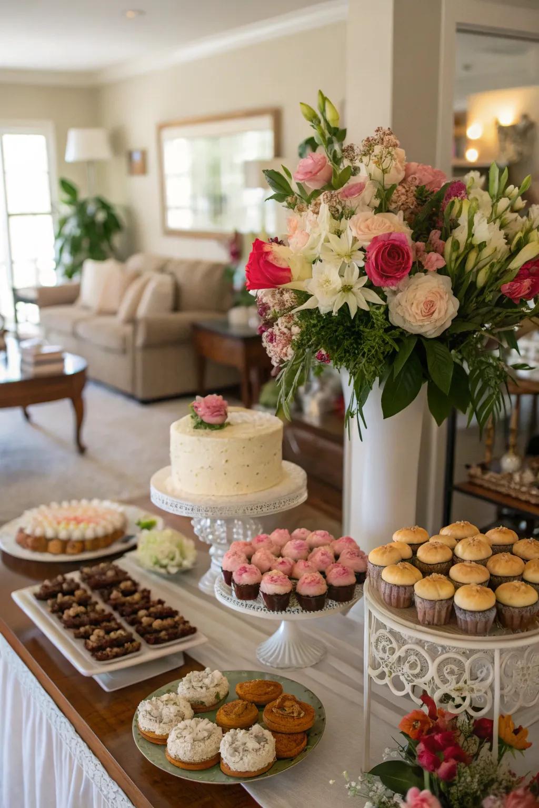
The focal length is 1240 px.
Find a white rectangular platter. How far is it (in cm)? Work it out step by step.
Pixel: (78, 645)
Opposite edges: (24, 613), (207, 638)
Size in the image = √((207 − 24)² + (638 − 613)²) = 185 px
True size ≈ 31.2 cm
Depth = focal length × true size ÷ size in the image = 1240 × 31.2 ÷ 185 = 209.1 cm
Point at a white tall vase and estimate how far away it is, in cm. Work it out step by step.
Pixel: (381, 470)
Opposite edges: (371, 548), (380, 387)
Size in the image = √((380 − 371)² + (548 − 387)²) = 161 px
True size ≈ 27.5 cm
Depth = focal length × true size ÷ size in the image = 1240 × 27.5 ÷ 161 = 211.8 cm
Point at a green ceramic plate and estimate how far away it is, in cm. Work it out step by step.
Pixel: (215, 771)
Opposite edges: (142, 751), (323, 709)
Size in the image = √((323 − 142)² + (751 − 709)²) = 186 px
True size ≈ 27.2 cm
Depth = focal length × true size ÷ size in the image = 1240 × 27.2 ÷ 186 = 181.3 cm
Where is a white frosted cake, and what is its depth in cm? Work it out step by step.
Pixel: (227, 454)
Opposite edges: (170, 463), (281, 446)
Size in the image = √((281 − 170)² + (463 − 446)²) = 112 px
True size ≈ 20.3 cm
Depth = focal length × true size ÷ size in the image = 1240 × 20.3 ÷ 112 = 224.8 cm
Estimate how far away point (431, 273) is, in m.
1.90
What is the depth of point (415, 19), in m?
2.57
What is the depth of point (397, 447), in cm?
208.6
